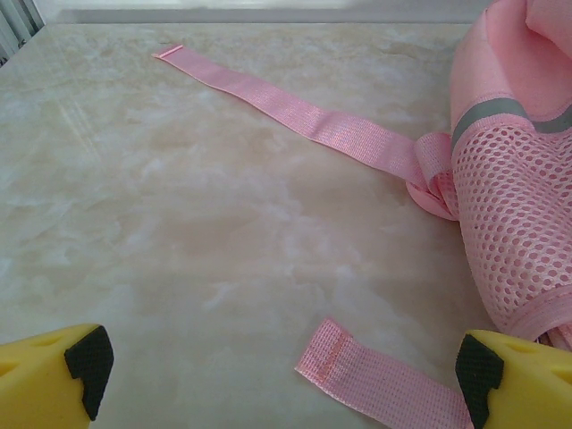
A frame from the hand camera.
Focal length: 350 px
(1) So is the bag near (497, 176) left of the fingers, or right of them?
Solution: Right.
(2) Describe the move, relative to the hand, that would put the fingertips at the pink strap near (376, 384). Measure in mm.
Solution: 39 mm right, 53 mm down and 30 mm forward.
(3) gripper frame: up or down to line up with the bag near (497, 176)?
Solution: Up.
